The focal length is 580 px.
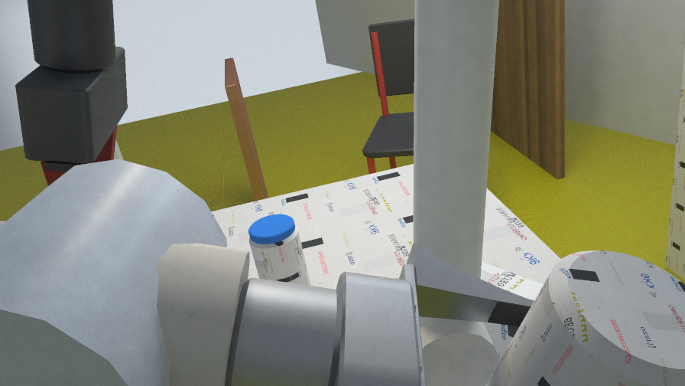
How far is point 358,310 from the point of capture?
0.863 ft

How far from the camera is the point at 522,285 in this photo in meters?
0.713

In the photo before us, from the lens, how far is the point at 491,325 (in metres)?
0.719

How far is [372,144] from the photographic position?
2233 millimetres

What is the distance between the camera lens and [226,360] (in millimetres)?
237

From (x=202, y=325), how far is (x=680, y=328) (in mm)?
197

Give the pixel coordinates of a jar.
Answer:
(278, 250)

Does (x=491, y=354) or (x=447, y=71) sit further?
(x=491, y=354)

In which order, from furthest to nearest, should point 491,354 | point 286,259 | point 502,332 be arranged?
point 286,259 > point 502,332 > point 491,354

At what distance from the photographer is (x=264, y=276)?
99.2cm

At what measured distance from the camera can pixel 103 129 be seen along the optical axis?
0.427 meters

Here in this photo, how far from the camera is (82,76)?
1.325ft

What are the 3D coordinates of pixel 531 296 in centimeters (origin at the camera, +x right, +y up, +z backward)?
(22.8, -12.4, -69.2)

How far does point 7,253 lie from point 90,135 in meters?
0.200

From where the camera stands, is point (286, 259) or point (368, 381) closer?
point (368, 381)

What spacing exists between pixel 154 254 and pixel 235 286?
1.50 inches

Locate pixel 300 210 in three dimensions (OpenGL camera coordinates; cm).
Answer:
(-9.8, -4.0, -132.9)

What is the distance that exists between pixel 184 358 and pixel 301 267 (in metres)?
0.778
